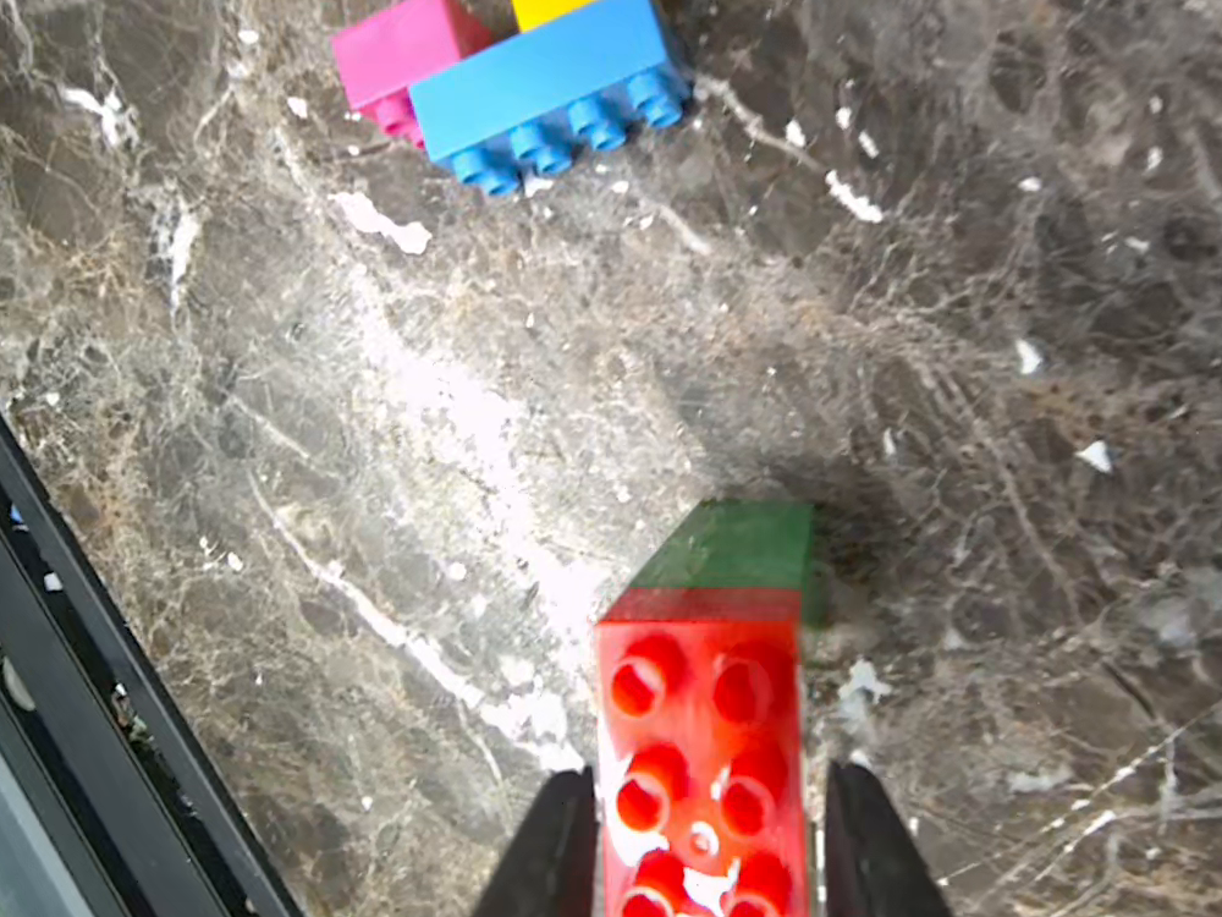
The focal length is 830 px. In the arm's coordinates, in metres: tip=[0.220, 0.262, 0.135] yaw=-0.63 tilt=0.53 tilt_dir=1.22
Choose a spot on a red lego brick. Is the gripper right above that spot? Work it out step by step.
Red lego brick: pixel (697, 651)
Where the gripper would land: (730, 719)
Gap right in the image ~ -0.006 m
Gap up in the image ~ 0.008 m
Image right, in the arm's axes = (cos(yaw), sin(yaw)) = (cos(-0.63), sin(-0.63)) = (0.808, -0.589)
Image up, in the arm's axes = (-sin(yaw), cos(yaw)) = (0.589, 0.808)
Move = gap right * image right + gap up * image up = -0.006 * (0.808, -0.589) + 0.008 * (0.589, 0.808) = (0.000, 0.010) m
Target = tip + move = (0.220, 0.262) + (0.000, 0.010) = (0.220, 0.272) m
Length of the move = sqrt(0.000**2 + 0.010**2) = 0.010 m
Lined up (within 0.02 m)? 0.010 < 0.02, so yes
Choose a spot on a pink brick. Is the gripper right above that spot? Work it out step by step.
Pink brick: pixel (419, 34)
Where the gripper would land: (730, 719)
Gap right in the image ~ -0.087 m
Gap up in the image ~ 0.124 m
Image right, in the arm's axes = (cos(yaw), sin(yaw)) = (cos(-0.63), sin(-0.63)) = (0.808, -0.589)
Image up, in the arm's axes = (-sin(yaw), cos(yaw)) = (0.589, 0.808)
Move = gap right * image right + gap up * image up = -0.087 * (0.808, -0.589) + 0.124 * (0.589, 0.808) = (0.003, 0.151) m
Target = tip + move = (0.220, 0.262) + (0.003, 0.151) = (0.223, 0.413) m
Length of the move = sqrt(0.003**2 + 0.151**2) = 0.151 m
Lined up (within 0.02 m)? 0.151 >= 0.02, so no
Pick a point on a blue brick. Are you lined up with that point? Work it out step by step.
Blue brick: pixel (541, 95)
Where the gripper would land: (730, 719)
Gap right in the image ~ -0.055 m
Gap up in the image ~ 0.109 m
Image right, in the arm's axes = (cos(yaw), sin(yaw)) = (cos(-0.63), sin(-0.63)) = (0.808, -0.589)
Image up, in the arm's axes = (-sin(yaw), cos(yaw)) = (0.589, 0.808)
Move = gap right * image right + gap up * image up = -0.055 * (0.808, -0.589) + 0.109 * (0.589, 0.808) = (0.020, 0.120) m
Target = tip + move = (0.220, 0.262) + (0.020, 0.120) = (0.240, 0.382) m
Length of the move = sqrt(0.020**2 + 0.120**2) = 0.122 m
Lined up (within 0.02 m)? 0.122 >= 0.02, so no
